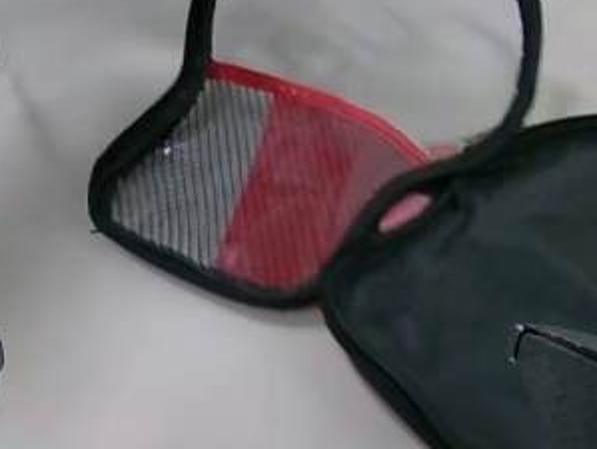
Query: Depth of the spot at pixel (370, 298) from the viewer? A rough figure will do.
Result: approximately 29 centimetres
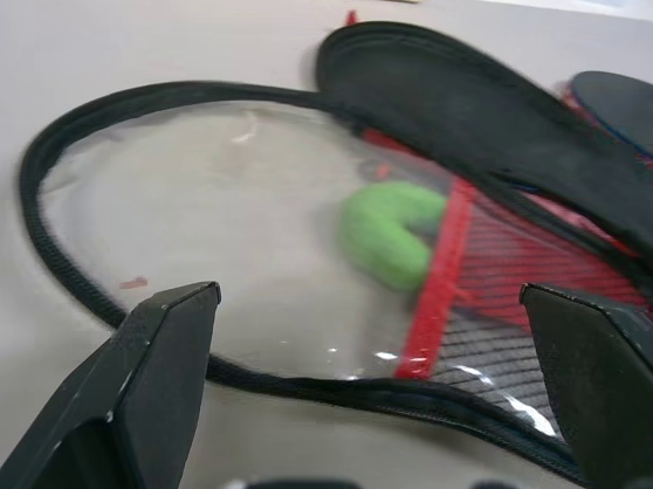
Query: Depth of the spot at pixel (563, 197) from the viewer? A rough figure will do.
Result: approximately 24 centimetres
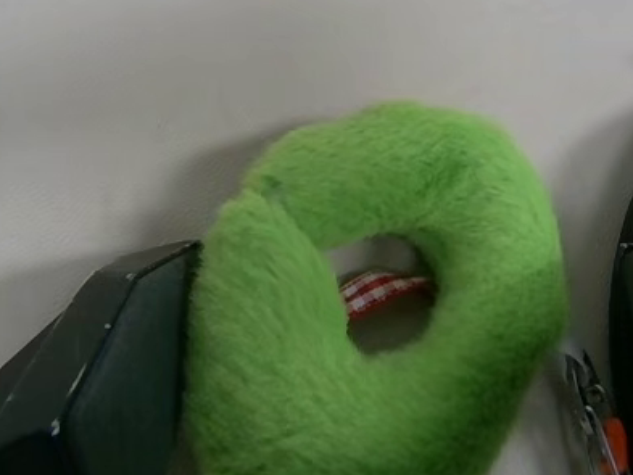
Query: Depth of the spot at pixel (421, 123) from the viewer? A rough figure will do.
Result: approximately 10 centimetres
